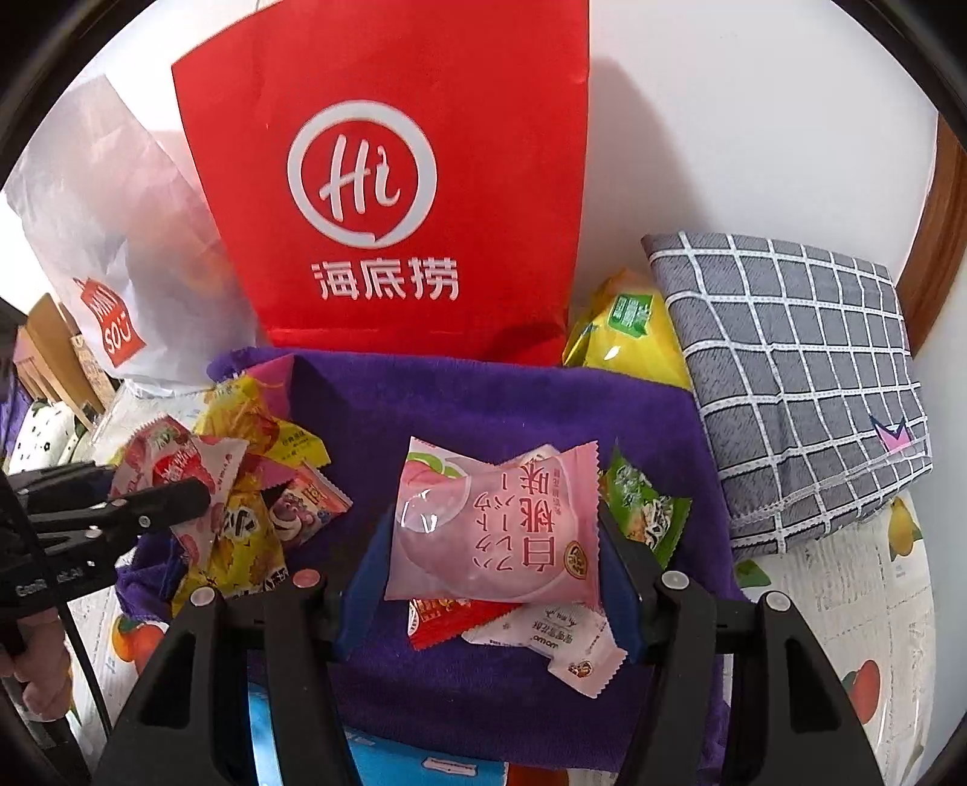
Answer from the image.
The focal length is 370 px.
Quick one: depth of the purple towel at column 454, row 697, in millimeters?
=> 139 mm or so.
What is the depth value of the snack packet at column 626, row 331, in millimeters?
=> Somewhere near 232 mm.
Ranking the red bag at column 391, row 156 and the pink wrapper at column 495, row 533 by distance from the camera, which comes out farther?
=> I think the red bag.
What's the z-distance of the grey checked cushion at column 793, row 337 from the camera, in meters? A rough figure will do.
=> Roughly 0.21 m from the viewpoint.
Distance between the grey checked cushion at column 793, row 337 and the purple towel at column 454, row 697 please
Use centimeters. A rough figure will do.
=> 33 cm or so.
